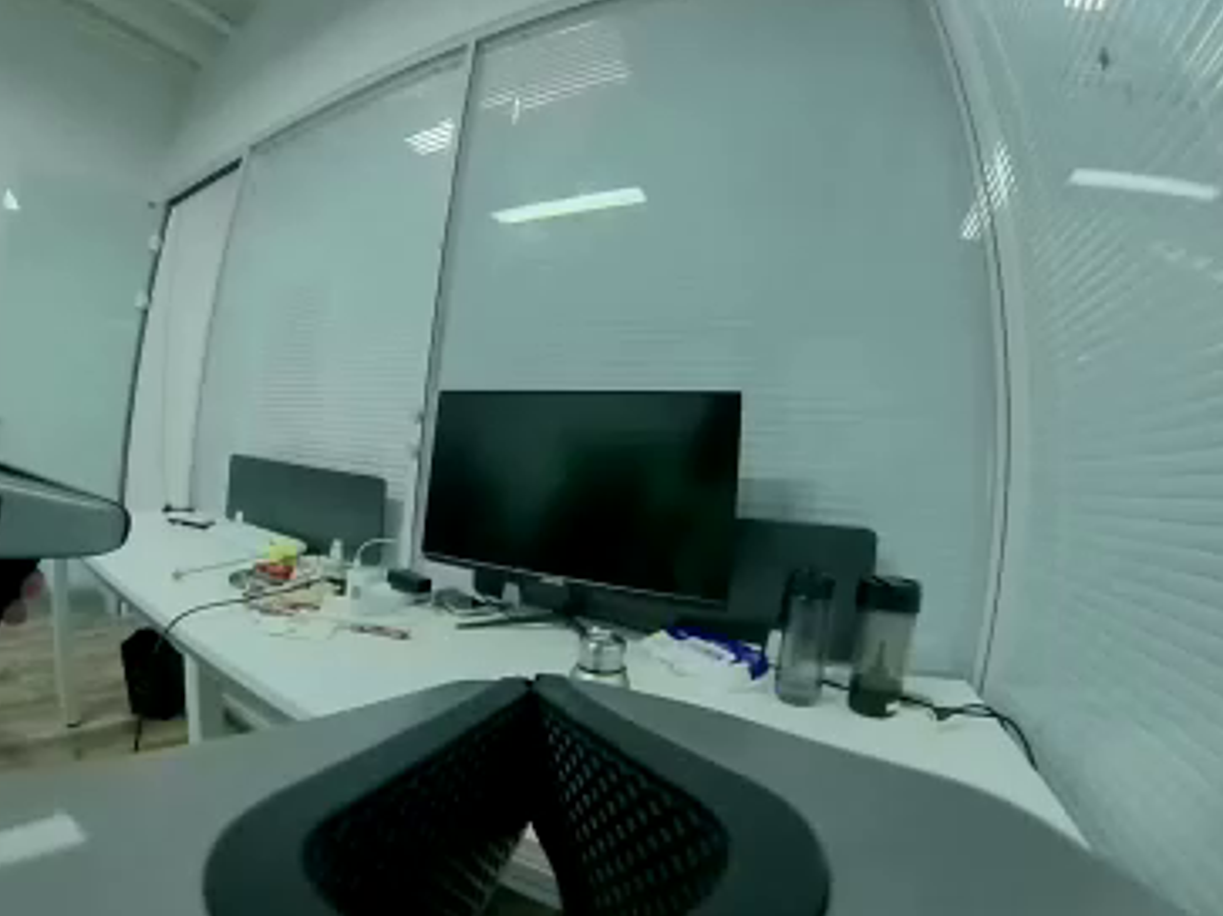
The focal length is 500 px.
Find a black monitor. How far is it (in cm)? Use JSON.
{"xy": [601, 489], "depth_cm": 88.6}
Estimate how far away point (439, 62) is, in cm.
143.6
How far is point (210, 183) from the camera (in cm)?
215.0
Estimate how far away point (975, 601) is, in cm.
69.8
